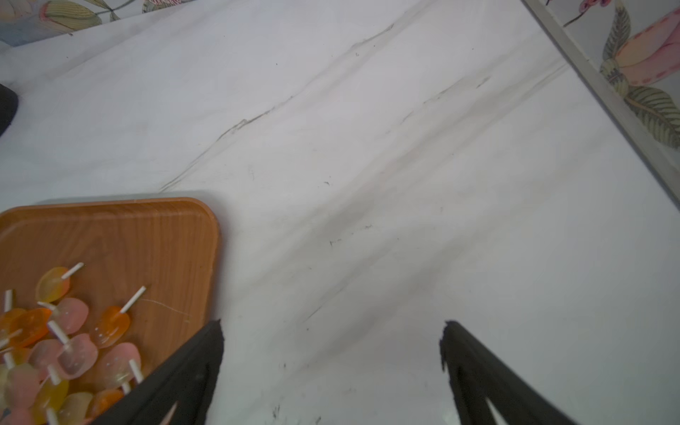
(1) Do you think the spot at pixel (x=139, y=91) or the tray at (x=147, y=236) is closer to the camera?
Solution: The tray at (x=147, y=236), it seems.
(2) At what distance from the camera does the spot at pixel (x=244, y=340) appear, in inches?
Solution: 6.1 in or so.
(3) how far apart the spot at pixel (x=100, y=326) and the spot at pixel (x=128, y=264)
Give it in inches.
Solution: My estimate is 1.6 in.
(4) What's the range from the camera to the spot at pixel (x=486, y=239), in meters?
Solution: Looks like 0.158 m.
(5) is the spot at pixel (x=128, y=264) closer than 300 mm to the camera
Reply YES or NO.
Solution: YES
